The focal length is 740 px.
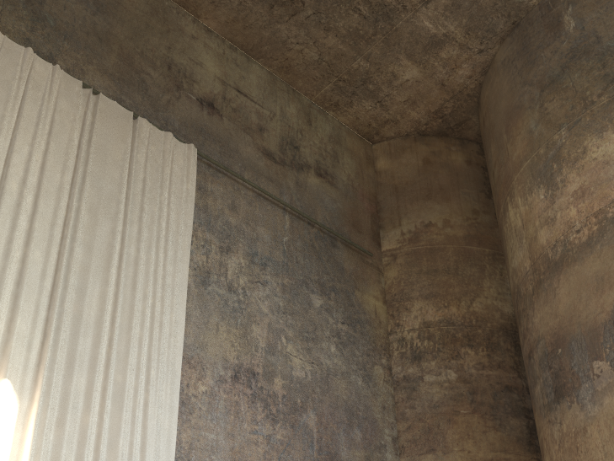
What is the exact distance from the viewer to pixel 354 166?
13609 millimetres

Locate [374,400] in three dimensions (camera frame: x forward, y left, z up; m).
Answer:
(10.73, -1.00, -2.50)

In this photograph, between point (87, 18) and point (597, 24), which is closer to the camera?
point (87, 18)

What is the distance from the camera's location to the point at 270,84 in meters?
12.9

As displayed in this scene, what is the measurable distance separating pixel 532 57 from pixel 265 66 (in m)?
4.27

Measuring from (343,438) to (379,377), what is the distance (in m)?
1.51

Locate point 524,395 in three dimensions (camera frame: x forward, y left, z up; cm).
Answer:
(1112, -332, -250)

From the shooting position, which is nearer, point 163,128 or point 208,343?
point 208,343

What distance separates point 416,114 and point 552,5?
9.53 ft

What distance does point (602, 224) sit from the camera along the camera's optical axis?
9470 mm

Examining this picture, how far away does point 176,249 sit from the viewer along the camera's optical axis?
9.19m

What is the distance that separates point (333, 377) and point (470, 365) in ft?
7.65

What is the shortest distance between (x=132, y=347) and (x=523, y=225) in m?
6.02

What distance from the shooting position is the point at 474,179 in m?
13.8

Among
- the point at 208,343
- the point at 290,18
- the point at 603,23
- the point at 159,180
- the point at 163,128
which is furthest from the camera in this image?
the point at 290,18

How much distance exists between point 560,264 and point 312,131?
200 inches

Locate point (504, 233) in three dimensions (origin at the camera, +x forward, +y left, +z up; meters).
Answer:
(11.87, -3.10, -0.07)

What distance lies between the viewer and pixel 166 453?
7.57 metres

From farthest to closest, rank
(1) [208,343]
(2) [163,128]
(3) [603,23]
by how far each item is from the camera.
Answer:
(3) [603,23] → (2) [163,128] → (1) [208,343]

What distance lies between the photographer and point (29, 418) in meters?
6.71

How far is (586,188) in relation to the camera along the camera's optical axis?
9.93 m

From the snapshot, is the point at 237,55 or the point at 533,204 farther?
the point at 237,55

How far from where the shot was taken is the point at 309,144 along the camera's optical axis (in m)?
12.9
